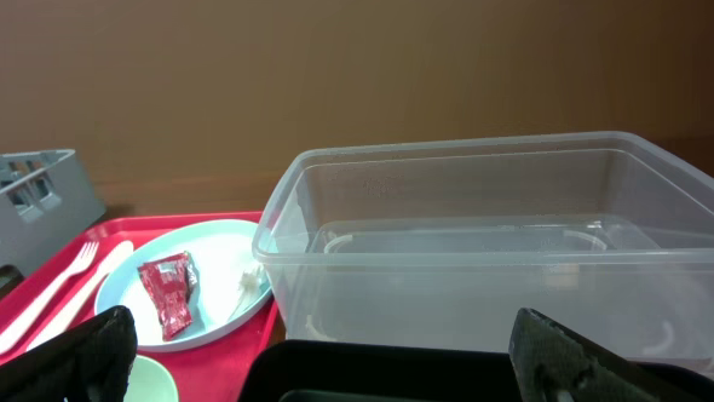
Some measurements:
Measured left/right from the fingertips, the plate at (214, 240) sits 0.127 m to the left.
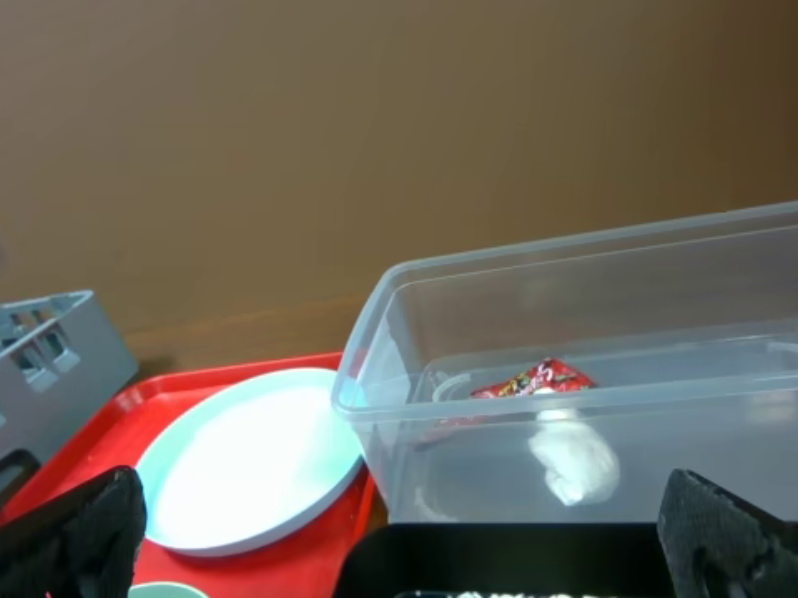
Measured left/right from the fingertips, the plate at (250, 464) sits 0.114 m to the left.
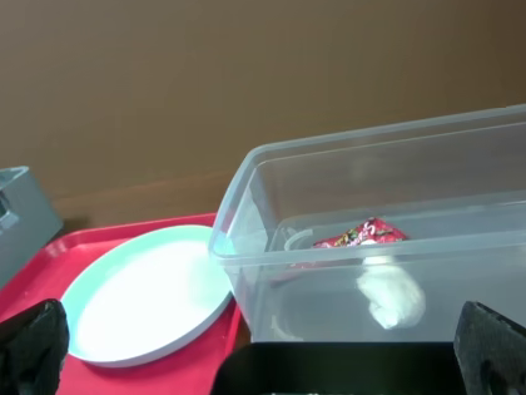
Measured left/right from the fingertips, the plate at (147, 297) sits 0.114 m to the left.
